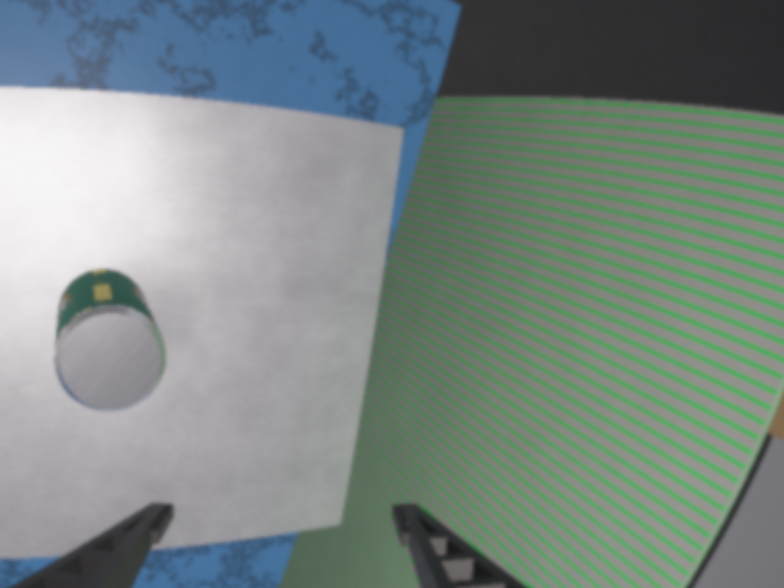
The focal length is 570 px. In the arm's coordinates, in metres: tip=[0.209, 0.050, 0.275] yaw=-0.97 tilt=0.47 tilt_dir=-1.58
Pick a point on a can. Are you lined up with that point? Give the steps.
Can: pixel (108, 341)
Going straight down, the gripper lands at: (144, 263)
Offset right in the image ≈ -0.038 m
Offset up in the image ≈ -0.020 m
Image right, in the arm's axes = (cos(yaw), sin(yaw)) = (cos(-0.97), sin(-0.97)) = (0.565, -0.825)
Image up, in the arm's axes = (-sin(yaw), cos(yaw)) = (0.825, 0.565)
Move = offset right × image right + offset up × image up = -0.038 × (0.565, -0.825) + (-0.020) × (0.825, 0.565) = (-0.038, 0.020) m
Target = tip + move = (0.209, 0.050) + (-0.038, 0.020) = (0.171, 0.070) m
Length of the move = √((-0.038)² + 0.020²) = 0.043 m
Lined up (within 0.02 m)? 0.043 ≥ 0.02, so no
